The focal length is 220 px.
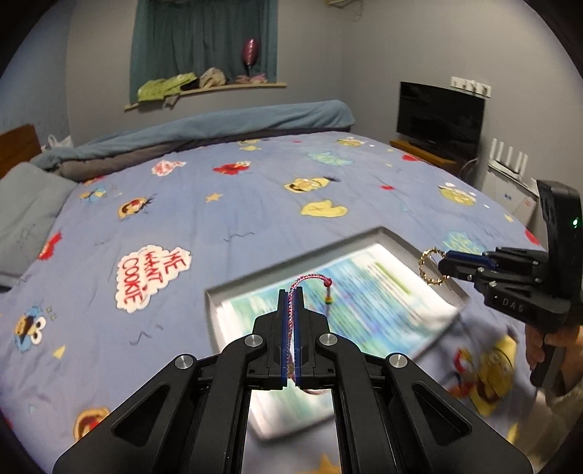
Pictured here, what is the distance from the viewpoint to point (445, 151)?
1.17 metres

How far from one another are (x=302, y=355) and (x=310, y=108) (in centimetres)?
128.0

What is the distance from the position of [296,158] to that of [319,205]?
34.9 cm

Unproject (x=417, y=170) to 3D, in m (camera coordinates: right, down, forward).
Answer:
(0.457, -0.258, 0.695)

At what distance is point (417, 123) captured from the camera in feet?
4.25

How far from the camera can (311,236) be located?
1.287 feet

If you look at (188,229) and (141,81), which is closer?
(188,229)

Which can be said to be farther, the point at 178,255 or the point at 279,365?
the point at 178,255

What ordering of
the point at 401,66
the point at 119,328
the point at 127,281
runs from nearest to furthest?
1. the point at 119,328
2. the point at 127,281
3. the point at 401,66

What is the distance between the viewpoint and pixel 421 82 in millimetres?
1226

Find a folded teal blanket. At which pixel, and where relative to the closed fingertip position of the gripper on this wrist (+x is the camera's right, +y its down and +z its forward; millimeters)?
(226, 124), offset (-319, -610, 839)

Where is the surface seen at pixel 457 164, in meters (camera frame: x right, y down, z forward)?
(1.097, -0.501, 1.115)

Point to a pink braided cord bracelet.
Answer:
[291,310]

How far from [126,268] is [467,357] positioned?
542 millimetres

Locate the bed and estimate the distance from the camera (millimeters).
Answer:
(237,204), 498 millimeters

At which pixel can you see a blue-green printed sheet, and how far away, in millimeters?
(350,292), 291 millimeters

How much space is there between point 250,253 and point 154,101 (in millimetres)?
2076

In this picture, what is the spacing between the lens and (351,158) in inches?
29.64

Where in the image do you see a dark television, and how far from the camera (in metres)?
(441, 117), 1.089 metres

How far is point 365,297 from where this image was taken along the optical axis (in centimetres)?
28.2

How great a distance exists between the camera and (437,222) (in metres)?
0.42

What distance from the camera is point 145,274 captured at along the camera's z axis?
0.32 m
